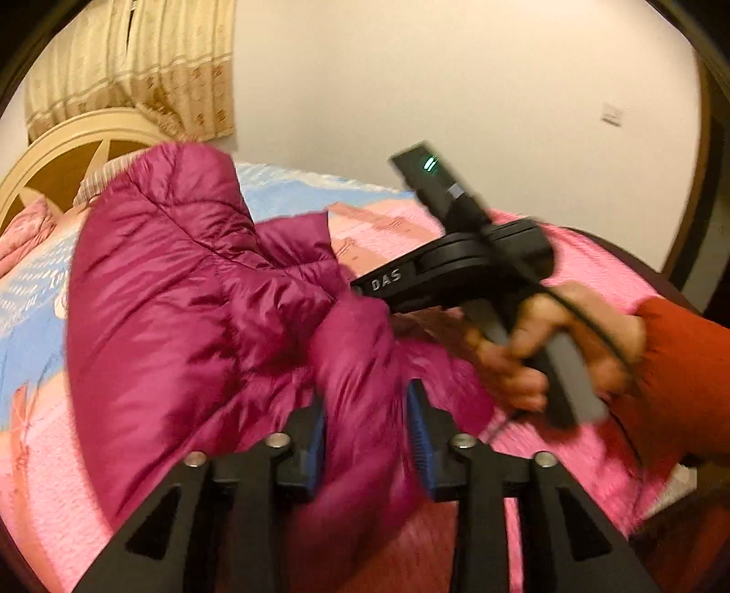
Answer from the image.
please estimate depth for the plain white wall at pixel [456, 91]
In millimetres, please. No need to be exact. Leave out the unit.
1003
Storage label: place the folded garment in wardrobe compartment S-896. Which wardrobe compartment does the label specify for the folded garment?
Compartment S-896
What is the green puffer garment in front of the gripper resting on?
The puffer garment is magenta rather than green, and it is resting on a bed.
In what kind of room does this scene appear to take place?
A bedroom
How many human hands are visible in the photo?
One human hand is visible.
